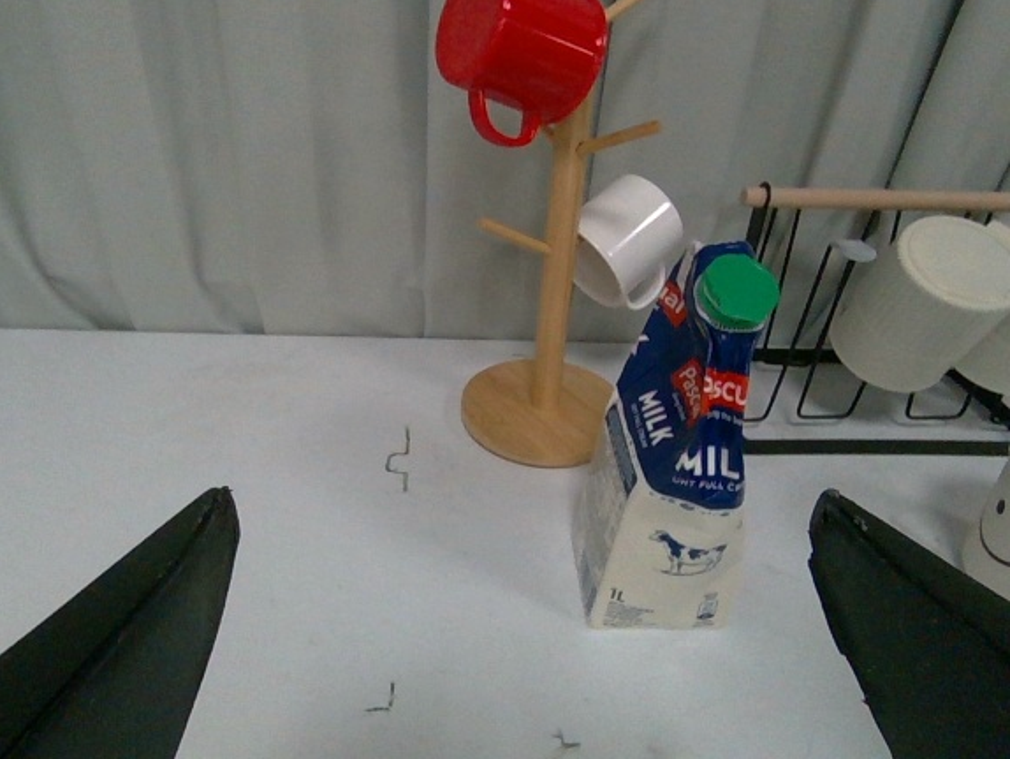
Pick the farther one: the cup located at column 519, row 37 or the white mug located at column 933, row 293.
The white mug
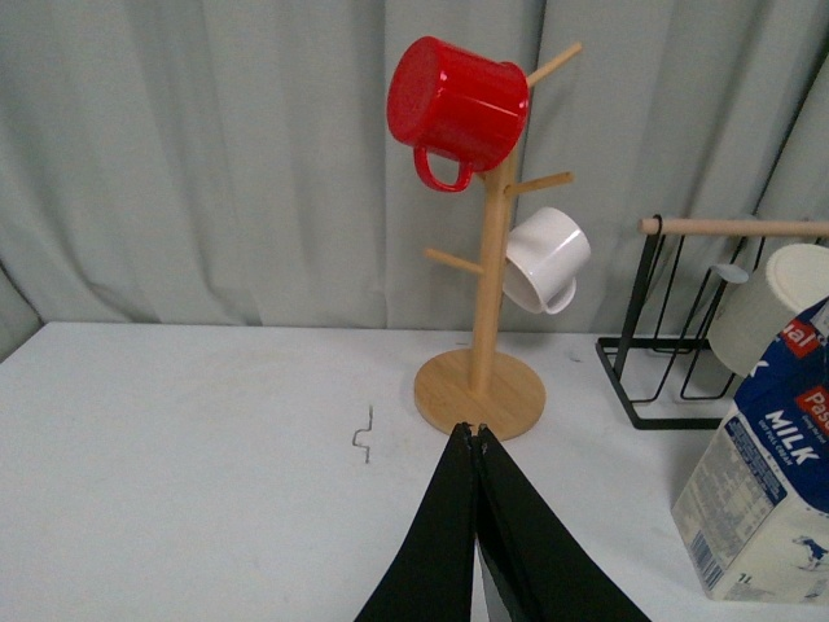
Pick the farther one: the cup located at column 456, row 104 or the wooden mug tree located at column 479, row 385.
The wooden mug tree
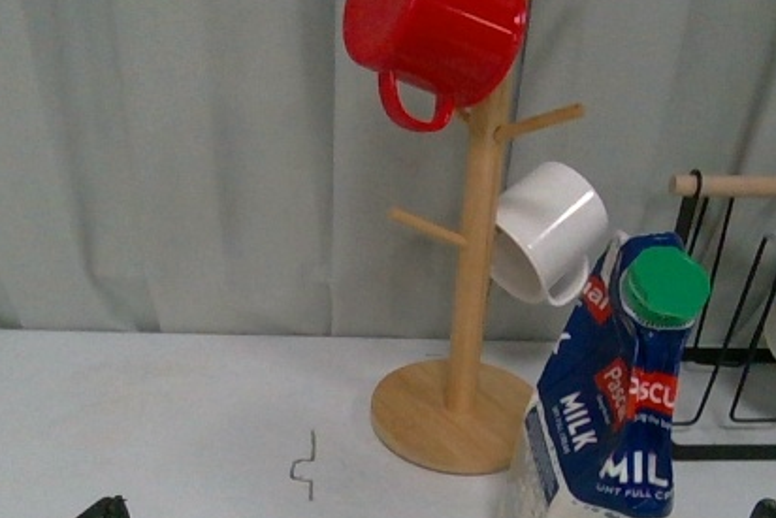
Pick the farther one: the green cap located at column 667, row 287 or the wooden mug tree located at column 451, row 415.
The wooden mug tree
